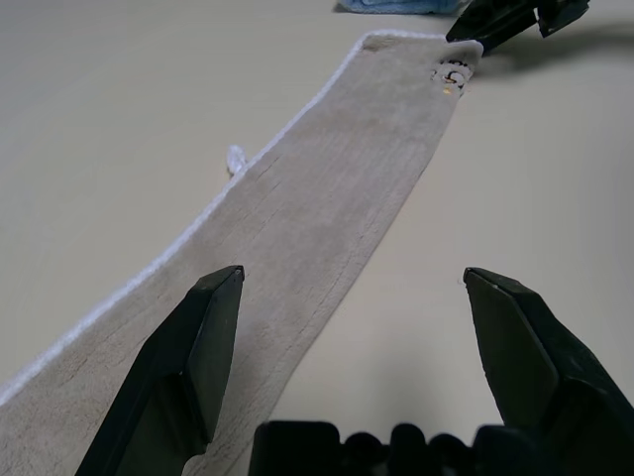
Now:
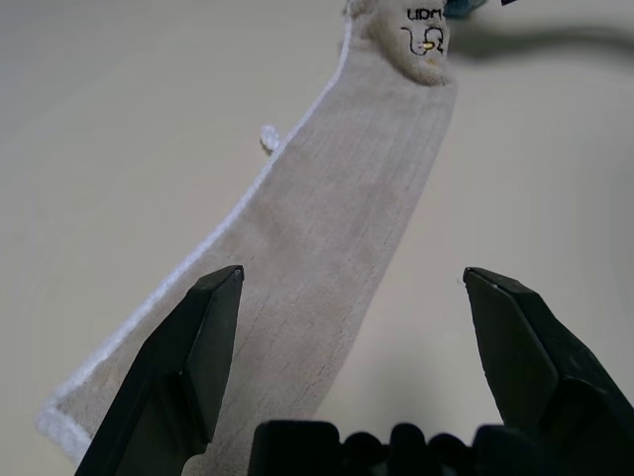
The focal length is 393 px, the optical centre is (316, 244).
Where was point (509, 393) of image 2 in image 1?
on the gripper
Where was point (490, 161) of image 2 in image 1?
[472, 197]
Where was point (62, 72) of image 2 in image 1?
[51, 66]
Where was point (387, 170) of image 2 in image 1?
[362, 199]
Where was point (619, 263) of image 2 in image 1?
[594, 324]
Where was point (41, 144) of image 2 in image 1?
[15, 141]
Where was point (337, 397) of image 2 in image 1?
hidden
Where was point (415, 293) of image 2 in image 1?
[372, 340]
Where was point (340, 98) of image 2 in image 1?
[325, 116]
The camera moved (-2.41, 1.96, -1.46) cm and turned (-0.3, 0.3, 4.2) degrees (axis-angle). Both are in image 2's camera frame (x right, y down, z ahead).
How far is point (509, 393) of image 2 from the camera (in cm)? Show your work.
Same point in image 1: it moves with the camera, so can't triangulate
Depth by eye ≈ 9.0 cm
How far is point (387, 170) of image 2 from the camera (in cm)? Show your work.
Same point in image 1: (362, 199)
Lens distortion: small
Corrected for the turn = (362, 199) rotated by (0.3, -0.3, -4.2) degrees = (356, 194)
Parallax in x = 356 − 387 = -31 px
Pixels from centre = 356 − 316 = 40 px
Depth = (focal length × move right − pixels from centre × move ahead) / parallax = (393 × (-2.41) − 40 × (-1.46)) / (-31) = (-947.13 − (-58.4)) / (-31) = -888.73 / (-31) = 28.7 cm
